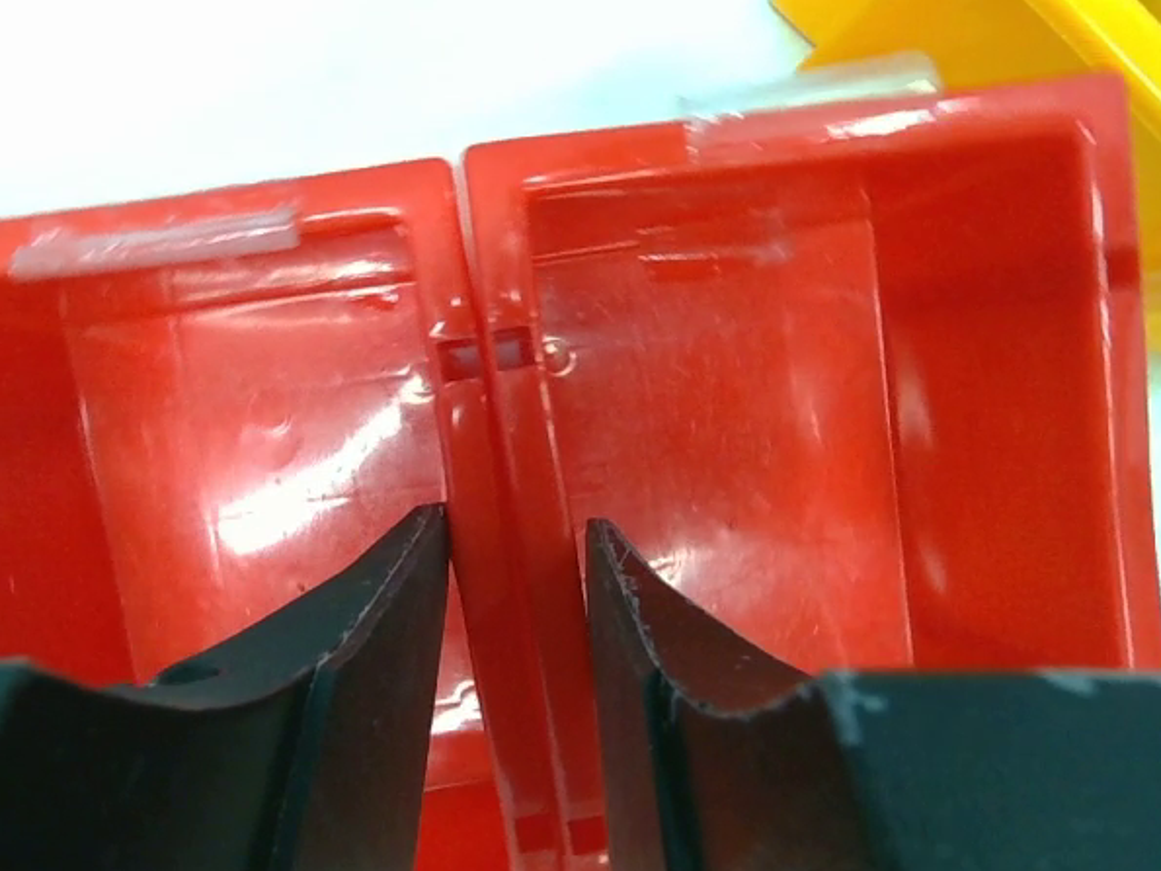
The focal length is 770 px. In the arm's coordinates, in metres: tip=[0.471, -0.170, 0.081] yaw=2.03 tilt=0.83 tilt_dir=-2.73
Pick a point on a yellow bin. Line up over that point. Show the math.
Yellow bin: pixel (996, 24)
Spot straight below the gripper: (516, 530)
Gap right in the picture: about 0.091 m
Gap up in the picture: about 0.099 m
Picture right, in the arm's axes = (cos(yaw), sin(yaw)) = (cos(2.03), sin(2.03)) = (-0.443, 0.896)
Picture up, in the arm's axes = (-sin(yaw), cos(yaw)) = (-0.896, -0.443)
Move = gap right * picture right + gap up * picture up = 0.091 * (-0.443, 0.896) + 0.099 * (-0.896, -0.443) = (-0.129, 0.038) m
New position = tip + move = (0.471, -0.170) + (-0.129, 0.038) = (0.342, -0.132) m
Distance to move = sqrt((-0.129)^2 + 0.038^2) = 0.134 m
Lined up to begin with (within 0.02 m)? 0.134 >= 0.02, so no
